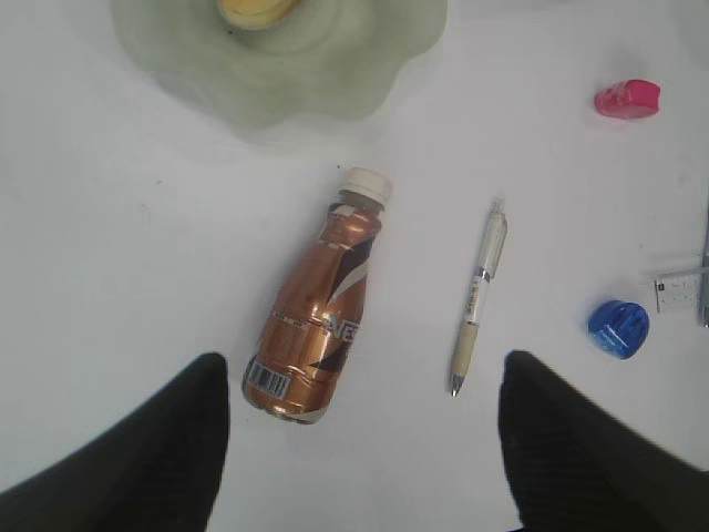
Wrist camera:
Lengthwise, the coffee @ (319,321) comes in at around 164 mm.
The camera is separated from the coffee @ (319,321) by 331 mm.
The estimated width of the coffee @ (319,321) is 53 mm.
